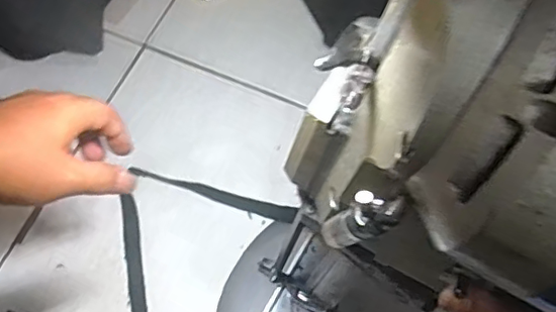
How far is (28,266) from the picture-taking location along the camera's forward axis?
58.2 centimetres

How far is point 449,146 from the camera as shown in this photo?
245 mm

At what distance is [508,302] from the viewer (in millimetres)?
353

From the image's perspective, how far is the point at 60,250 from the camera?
593 mm

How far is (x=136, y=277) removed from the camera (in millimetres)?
590

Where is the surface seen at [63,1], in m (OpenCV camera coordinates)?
(-0.239, -0.170, 0.623)

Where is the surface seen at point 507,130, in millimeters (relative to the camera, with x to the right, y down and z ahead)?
(84, -9, 226)

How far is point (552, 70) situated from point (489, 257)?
8.8cm

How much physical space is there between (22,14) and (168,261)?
310 mm

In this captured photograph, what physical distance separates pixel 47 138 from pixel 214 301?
31.2cm

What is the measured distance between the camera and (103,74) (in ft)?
2.34

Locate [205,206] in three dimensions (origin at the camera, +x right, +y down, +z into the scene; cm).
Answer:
(-8.4, 5.8, 64.5)

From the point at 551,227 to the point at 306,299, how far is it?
40.4 centimetres

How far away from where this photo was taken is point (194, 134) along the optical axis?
27.04 inches

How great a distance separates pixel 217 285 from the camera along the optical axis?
0.60 m

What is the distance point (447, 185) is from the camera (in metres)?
0.25

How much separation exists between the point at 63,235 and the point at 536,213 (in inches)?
19.90

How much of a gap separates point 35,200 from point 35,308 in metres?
0.29
